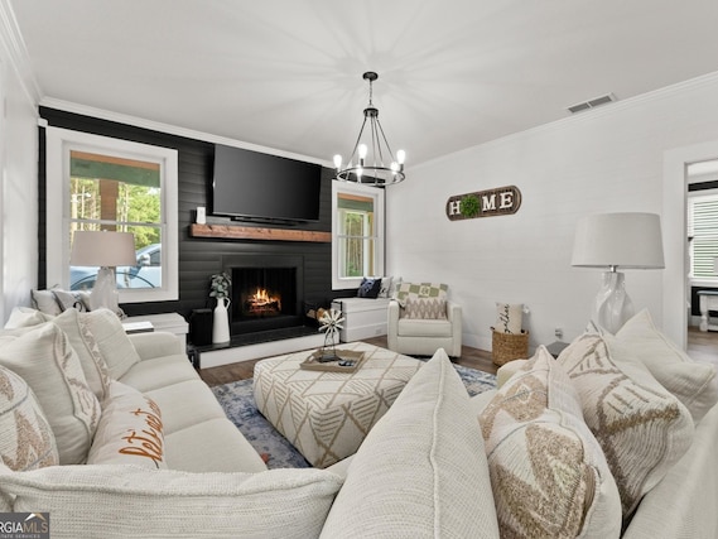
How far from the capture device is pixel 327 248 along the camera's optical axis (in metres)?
5.38

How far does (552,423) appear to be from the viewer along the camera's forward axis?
65 cm

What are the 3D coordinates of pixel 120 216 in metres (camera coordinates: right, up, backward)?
(-2.50, 0.56, -3.89)

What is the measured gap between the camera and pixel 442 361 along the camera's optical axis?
101cm

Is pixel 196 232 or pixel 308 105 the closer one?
pixel 308 105

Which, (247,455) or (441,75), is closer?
(247,455)

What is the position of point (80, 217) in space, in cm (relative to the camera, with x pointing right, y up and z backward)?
(-275, 51, -368)

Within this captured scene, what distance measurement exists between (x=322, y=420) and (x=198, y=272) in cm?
304

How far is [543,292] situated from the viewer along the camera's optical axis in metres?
3.89

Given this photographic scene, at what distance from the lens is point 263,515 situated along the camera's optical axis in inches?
19.6

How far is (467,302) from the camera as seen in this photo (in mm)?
4697

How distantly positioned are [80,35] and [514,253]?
428 cm

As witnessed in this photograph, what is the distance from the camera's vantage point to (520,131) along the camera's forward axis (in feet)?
13.2

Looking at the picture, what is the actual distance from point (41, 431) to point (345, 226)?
4.88m

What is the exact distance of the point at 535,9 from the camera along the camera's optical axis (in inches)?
82.7

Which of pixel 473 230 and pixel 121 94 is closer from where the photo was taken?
pixel 121 94

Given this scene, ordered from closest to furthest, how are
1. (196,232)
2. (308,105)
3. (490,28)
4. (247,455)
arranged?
(247,455) < (490,28) < (308,105) < (196,232)

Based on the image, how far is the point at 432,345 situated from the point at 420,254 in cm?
175

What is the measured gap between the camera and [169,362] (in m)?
2.37

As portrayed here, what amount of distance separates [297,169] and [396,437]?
15.1 feet

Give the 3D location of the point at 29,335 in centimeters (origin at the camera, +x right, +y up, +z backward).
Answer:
(-101, -20, -115)

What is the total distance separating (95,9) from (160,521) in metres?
2.87

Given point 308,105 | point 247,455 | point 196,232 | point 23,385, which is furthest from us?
point 196,232
